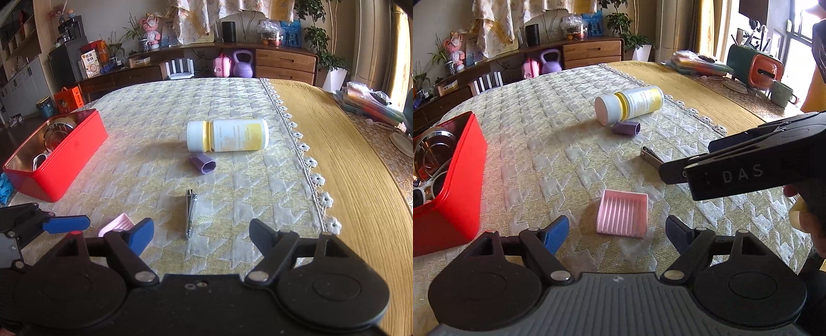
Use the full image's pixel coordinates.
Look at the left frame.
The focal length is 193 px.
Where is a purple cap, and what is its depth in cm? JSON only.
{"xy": [202, 163], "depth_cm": 23.5}
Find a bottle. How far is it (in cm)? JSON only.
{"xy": [228, 135], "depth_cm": 24.4}
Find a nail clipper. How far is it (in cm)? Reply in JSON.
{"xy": [190, 213], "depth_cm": 19.5}
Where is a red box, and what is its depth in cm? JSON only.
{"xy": [69, 157], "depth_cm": 25.2}
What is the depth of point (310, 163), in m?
0.241
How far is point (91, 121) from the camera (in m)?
0.293
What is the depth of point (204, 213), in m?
0.203
